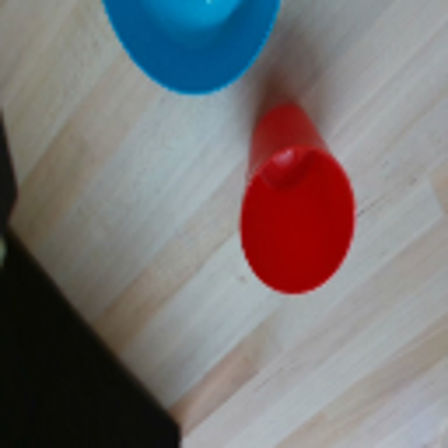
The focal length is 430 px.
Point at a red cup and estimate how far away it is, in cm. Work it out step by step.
Position in the image: (299, 215)
Edges: (246, 199), (351, 199)
Apparent span = 351 - 246 = 105 px
True span ≈ 7.7 cm
Distance from the camera = focal length × true span / apparent span = 430 × 7.7 / 105 = 31.5 cm
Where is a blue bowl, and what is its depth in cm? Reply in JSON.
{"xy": [194, 47], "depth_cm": 30.9}
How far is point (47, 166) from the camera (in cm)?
35.4
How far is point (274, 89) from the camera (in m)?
0.328
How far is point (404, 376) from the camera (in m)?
0.426
